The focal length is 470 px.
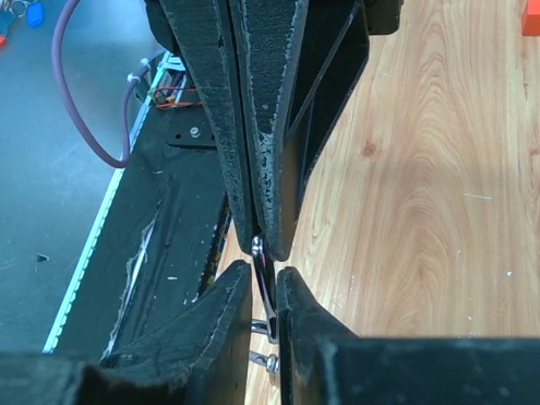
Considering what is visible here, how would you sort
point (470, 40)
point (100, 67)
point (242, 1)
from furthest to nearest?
1. point (100, 67)
2. point (470, 40)
3. point (242, 1)

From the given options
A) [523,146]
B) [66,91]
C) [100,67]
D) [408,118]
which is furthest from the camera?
[100,67]

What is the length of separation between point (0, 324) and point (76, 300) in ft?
0.257

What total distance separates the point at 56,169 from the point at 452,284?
0.418m

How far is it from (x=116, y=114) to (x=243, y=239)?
1.464ft

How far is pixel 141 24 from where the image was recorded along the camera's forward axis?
60.8 cm

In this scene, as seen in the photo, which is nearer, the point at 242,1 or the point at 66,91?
the point at 242,1

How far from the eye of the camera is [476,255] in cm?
36.5

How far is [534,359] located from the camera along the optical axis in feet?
0.107

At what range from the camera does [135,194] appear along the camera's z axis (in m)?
0.471

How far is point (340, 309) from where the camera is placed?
0.369m

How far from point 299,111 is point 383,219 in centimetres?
28.1

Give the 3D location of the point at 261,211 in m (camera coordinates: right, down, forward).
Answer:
(-0.002, 0.003, 0.132)

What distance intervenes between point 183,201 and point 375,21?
1.077ft

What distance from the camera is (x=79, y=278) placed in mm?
438

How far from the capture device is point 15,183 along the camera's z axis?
1.702 feet

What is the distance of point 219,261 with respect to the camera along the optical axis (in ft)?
1.372

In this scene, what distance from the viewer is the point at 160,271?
42.3cm

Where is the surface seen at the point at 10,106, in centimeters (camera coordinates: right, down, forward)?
(-32.1, -11.8, 58.8)

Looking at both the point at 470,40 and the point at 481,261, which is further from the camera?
the point at 470,40

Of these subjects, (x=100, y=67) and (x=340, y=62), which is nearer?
(x=340, y=62)

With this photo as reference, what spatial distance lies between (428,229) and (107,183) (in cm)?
32.0

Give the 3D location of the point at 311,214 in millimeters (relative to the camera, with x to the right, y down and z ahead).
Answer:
(37, 11, 418)
